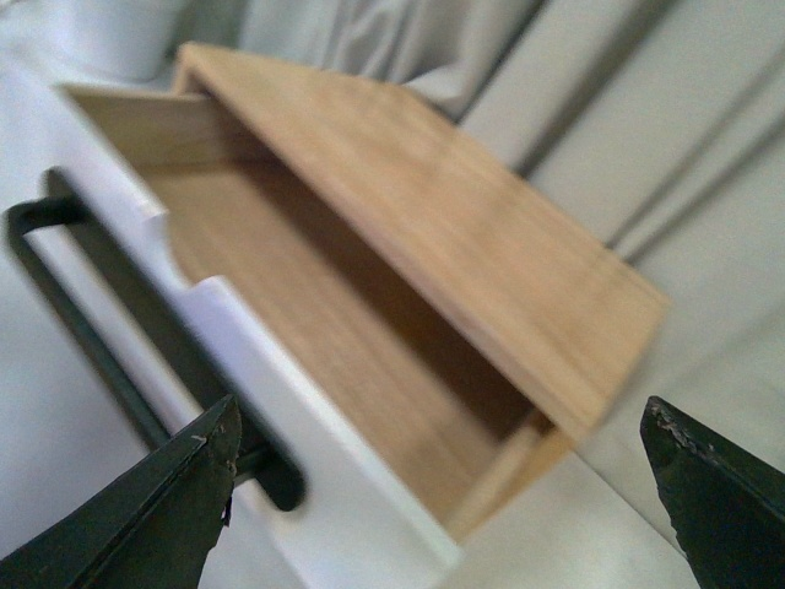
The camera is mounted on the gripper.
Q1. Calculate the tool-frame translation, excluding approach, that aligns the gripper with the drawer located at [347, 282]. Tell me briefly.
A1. Shift 42 mm to the left and 99 mm down.

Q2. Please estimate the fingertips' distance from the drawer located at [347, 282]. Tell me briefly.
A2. roughly 263 mm

